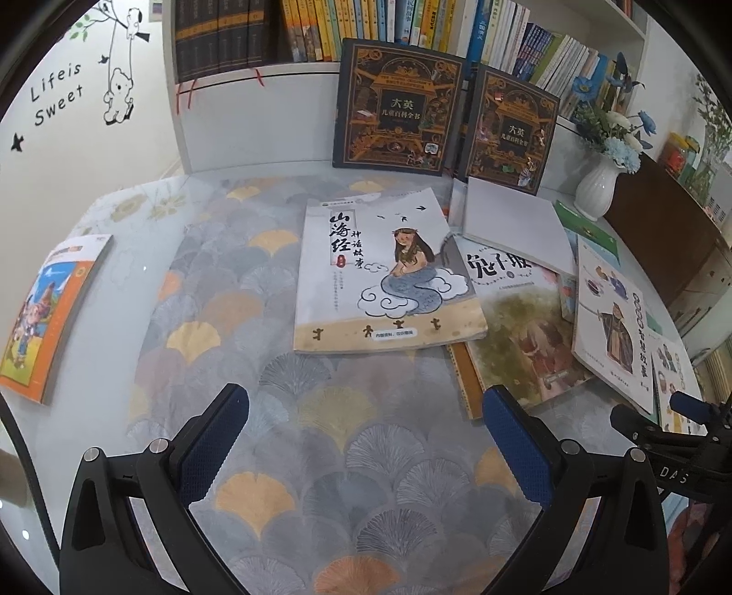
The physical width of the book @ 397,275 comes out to 16.4 centimeters.
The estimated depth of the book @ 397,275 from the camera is 27.1 centimeters.
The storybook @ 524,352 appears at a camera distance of 22.8 centimeters.
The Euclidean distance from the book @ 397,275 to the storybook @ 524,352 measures 14.4 centimeters.
